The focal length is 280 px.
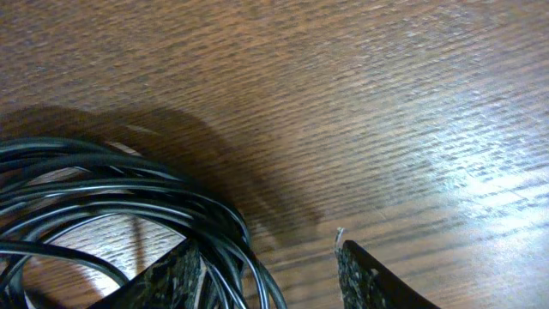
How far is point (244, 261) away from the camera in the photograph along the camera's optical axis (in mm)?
100

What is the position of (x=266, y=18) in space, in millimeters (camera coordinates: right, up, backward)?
(-3, 40, -82)

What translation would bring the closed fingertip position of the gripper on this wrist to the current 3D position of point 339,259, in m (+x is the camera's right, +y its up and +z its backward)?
(0.023, -0.003, -0.002)

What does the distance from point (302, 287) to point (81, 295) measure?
91mm

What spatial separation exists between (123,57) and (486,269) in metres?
0.16

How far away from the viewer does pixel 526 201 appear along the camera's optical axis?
0.350 feet

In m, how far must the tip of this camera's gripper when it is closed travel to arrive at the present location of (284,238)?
0.01

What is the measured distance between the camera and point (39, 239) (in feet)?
0.32

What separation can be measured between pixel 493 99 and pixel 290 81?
6.9 cm

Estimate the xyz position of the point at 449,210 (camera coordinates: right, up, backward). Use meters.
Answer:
(0.067, -0.022, -0.107)

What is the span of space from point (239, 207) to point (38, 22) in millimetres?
83

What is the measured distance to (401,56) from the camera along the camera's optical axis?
8.7 centimetres

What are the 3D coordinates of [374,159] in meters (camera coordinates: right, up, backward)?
(0.035, -0.001, -0.098)

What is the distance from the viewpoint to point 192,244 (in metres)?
0.09

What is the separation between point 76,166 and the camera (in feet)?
0.29

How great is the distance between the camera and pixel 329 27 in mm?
83

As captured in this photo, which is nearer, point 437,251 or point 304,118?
point 304,118

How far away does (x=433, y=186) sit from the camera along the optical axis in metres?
0.10

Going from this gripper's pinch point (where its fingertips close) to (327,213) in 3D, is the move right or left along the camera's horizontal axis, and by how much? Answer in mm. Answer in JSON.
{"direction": "right", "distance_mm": 20}

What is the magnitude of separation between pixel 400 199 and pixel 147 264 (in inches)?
3.96

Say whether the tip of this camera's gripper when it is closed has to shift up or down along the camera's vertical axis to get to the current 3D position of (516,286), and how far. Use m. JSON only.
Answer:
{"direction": "down", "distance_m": 0.024}

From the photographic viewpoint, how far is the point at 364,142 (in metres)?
0.10

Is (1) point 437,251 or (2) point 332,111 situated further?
(1) point 437,251

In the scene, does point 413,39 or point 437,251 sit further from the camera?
point 437,251

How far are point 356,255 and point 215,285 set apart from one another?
0.06 m
